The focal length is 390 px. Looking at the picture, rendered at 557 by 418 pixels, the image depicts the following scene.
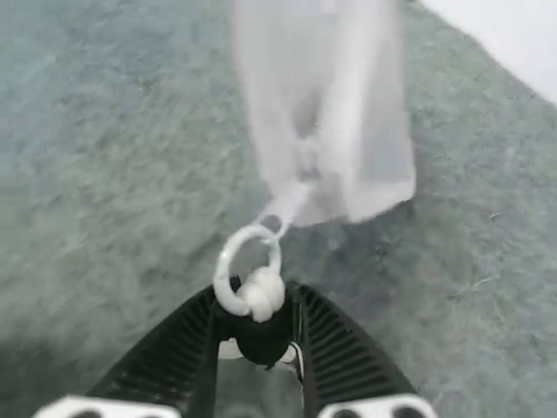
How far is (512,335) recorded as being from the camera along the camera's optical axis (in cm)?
22.7

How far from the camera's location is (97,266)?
20.6 cm

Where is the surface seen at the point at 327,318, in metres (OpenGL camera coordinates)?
(0.011, -0.030, -0.107)

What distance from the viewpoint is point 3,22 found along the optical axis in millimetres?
278

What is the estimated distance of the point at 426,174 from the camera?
270 millimetres

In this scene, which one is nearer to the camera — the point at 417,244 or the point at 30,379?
the point at 30,379

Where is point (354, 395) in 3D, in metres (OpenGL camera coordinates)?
(0.014, -0.038, -0.081)

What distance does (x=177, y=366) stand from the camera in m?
0.088

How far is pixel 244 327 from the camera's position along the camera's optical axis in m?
0.112

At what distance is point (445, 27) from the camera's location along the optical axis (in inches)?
14.10

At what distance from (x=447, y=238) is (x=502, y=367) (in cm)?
7.8

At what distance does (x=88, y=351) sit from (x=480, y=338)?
8.19 inches

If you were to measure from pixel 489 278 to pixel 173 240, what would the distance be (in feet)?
0.621

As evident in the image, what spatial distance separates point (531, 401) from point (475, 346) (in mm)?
39

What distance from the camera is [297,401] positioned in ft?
0.625

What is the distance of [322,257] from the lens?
228 mm

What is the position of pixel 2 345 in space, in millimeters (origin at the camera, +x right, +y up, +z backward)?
(-134, -64, -184)

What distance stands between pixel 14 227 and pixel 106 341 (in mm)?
81

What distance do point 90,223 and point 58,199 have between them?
24 millimetres
